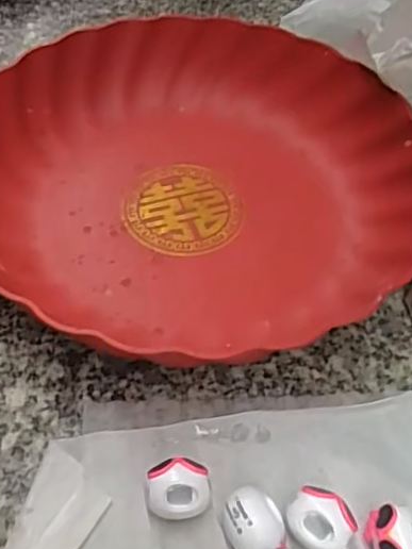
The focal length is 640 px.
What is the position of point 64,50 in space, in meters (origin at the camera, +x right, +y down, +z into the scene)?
(-0.088, -0.139, 0.385)

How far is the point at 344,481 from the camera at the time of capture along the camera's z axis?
0.262 metres

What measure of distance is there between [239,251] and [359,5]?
0.202 m

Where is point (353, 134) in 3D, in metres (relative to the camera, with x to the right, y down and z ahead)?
(0.085, -0.081, 0.374)

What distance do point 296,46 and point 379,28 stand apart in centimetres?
5.0

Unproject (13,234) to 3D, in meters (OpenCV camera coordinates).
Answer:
(-0.104, -0.021, 0.335)

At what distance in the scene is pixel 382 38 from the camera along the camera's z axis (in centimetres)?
37.8

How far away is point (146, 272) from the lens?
12.92 inches

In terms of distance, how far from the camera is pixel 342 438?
0.894 ft

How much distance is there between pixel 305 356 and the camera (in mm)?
304

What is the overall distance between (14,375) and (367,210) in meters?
0.206

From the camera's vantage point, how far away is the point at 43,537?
0.237 meters

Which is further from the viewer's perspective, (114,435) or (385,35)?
(385,35)

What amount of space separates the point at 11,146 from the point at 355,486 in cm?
26.3

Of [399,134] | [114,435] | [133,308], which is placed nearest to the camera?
[114,435]

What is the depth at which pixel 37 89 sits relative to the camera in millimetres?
382

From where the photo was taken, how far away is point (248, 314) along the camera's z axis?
0.316 m

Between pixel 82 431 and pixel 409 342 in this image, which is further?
pixel 409 342

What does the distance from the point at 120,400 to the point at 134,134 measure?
19.6cm

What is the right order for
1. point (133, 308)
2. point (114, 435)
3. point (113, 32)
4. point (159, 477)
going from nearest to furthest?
point (159, 477), point (114, 435), point (133, 308), point (113, 32)

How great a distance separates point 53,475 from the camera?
0.828 feet

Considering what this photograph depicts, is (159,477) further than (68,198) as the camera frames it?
No

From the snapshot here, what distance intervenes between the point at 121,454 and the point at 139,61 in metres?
0.257
